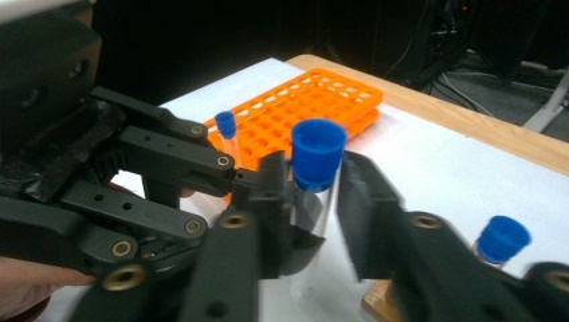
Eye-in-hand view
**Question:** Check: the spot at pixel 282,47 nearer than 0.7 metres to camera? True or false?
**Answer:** False.

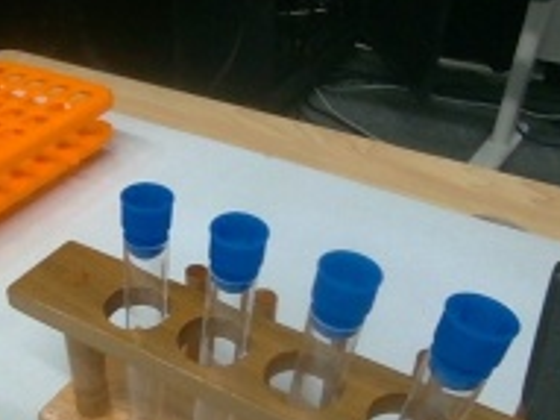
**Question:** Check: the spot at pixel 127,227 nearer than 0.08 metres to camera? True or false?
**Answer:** False.

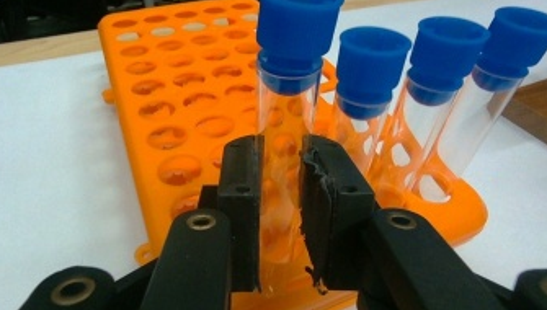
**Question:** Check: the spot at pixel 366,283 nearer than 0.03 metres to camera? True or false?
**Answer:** False.

